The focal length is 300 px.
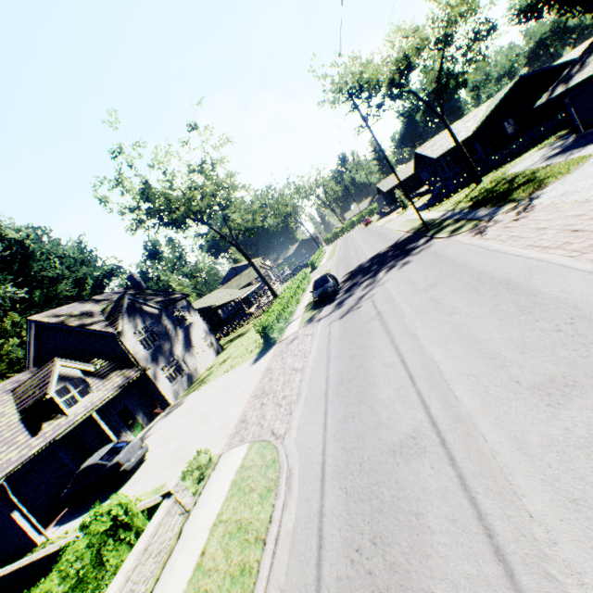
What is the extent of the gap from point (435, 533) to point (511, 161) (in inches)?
1414

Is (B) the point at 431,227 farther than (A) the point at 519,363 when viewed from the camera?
Yes

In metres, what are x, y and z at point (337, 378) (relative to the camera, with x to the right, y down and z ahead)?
(1.44, 2.87, 10.38)

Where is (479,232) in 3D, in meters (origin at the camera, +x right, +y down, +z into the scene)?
(9.55, -3.36, 15.48)

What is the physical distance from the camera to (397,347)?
32.2 ft

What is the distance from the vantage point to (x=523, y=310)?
7613mm

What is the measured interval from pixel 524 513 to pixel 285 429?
658 cm

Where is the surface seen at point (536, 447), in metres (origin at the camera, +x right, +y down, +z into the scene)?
(3.67, 2.30, 4.53)

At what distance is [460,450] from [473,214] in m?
18.3

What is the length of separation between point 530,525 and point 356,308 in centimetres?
1300

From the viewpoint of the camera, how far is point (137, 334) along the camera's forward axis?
933 inches

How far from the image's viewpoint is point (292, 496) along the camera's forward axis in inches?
264

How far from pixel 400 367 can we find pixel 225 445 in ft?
23.1

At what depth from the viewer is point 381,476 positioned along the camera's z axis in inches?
226

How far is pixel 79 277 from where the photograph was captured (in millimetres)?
51938

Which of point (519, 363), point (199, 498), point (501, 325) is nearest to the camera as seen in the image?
point (519, 363)

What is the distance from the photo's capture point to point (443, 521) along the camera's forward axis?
14.4 ft

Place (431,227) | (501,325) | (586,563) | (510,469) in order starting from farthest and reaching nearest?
(431,227), (501,325), (510,469), (586,563)

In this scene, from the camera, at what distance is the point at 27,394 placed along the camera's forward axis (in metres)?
16.8

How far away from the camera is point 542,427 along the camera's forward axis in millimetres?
4742

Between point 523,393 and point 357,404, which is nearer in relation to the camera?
point 523,393

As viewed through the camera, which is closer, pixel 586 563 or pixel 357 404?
pixel 586 563

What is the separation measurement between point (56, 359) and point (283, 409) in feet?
47.8
